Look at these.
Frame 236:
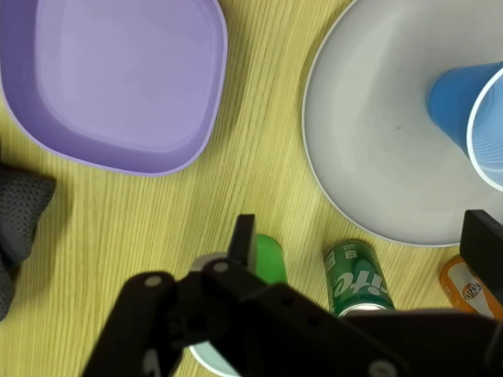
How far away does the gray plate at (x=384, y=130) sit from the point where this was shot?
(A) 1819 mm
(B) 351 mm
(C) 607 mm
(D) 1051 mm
B

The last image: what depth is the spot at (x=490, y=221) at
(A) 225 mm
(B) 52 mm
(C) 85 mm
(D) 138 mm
D

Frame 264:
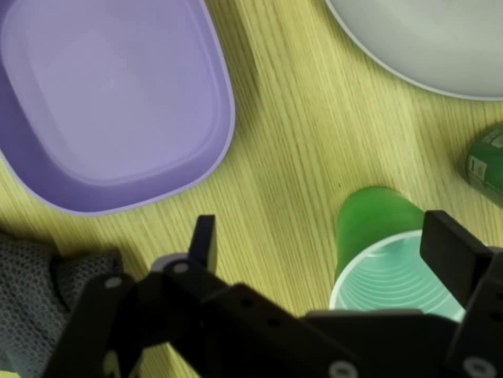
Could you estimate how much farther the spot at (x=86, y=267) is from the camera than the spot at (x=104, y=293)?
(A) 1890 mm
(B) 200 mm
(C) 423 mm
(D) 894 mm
B

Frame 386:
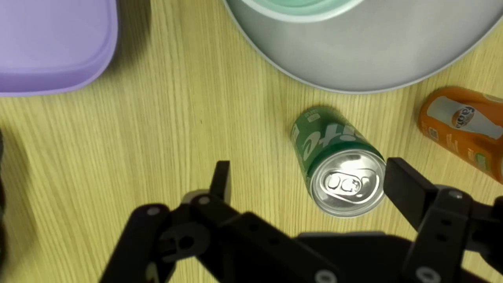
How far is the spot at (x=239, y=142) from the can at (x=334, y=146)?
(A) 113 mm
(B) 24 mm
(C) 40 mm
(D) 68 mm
A

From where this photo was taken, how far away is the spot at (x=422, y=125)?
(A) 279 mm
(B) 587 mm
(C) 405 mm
A

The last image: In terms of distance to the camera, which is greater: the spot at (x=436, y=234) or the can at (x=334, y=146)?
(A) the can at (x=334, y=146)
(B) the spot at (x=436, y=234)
A

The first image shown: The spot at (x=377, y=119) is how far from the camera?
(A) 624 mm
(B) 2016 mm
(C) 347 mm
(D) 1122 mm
C

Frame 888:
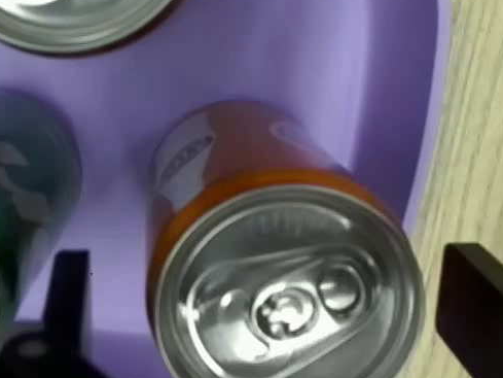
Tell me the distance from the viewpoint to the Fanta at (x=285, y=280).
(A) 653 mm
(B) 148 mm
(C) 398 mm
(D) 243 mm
B

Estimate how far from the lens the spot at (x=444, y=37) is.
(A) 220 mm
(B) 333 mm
A

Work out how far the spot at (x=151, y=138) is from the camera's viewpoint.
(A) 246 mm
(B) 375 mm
A

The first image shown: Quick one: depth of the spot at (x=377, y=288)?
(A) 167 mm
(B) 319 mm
B

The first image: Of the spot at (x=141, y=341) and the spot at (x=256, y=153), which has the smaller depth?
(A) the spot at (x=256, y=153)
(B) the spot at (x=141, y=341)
B

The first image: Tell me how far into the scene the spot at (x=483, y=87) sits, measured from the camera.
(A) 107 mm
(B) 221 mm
B

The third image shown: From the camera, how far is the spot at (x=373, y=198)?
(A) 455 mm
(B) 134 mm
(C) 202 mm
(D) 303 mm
C

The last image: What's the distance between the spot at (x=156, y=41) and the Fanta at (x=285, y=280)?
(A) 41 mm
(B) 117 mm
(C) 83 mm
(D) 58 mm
B

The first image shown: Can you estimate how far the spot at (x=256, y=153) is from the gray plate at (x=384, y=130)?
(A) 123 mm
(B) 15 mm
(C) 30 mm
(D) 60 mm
A

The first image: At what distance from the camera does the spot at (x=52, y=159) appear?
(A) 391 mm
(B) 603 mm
A

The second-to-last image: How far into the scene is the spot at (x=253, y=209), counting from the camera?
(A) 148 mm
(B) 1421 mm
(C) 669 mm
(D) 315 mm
D

